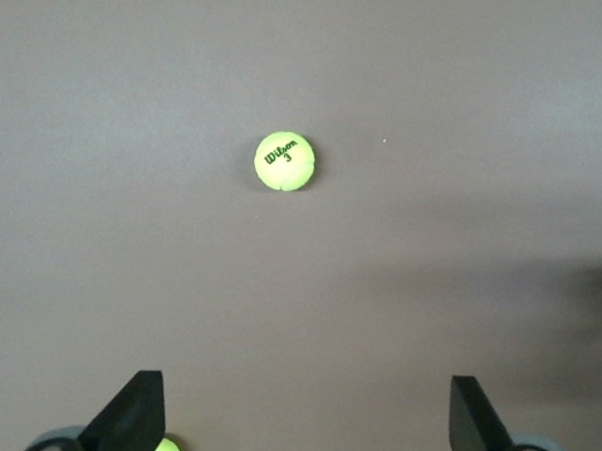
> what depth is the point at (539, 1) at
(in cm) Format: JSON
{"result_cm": 55.8}
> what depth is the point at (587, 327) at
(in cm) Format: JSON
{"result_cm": 60.7}
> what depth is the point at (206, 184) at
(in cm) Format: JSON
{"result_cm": 61.4}
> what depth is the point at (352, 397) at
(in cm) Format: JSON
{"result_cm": 63.9}
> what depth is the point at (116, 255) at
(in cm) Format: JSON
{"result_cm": 63.4}
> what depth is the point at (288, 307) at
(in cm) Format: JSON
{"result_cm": 62.8}
